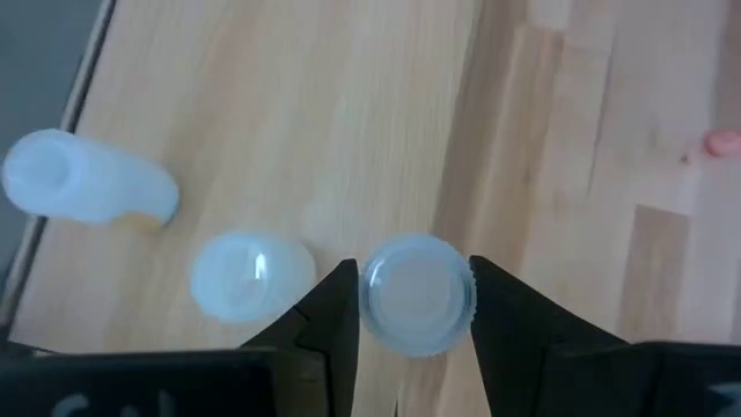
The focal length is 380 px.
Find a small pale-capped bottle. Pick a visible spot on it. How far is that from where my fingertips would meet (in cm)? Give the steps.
Where the fingertips would meet: pixel (408, 278), depth ~ 11.0 cm
Small pale-capped bottle: pixel (418, 293), depth ~ 9.9 cm
Forward = object depth - fingertip depth = 9.9 - 11.0 = -1.1 cm
Right of the fingertips ~ 0.2 cm
Down from the fingertips ~ 0.2 cm
Straight-line distance = sqrt(forward**2 + right**2 + down**2) = sqrt((-1.1)**2 + 0.2**2 + 0.2**2) = 1.1 cm
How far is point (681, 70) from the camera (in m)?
0.338
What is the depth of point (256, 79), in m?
0.199
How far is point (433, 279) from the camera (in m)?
0.099
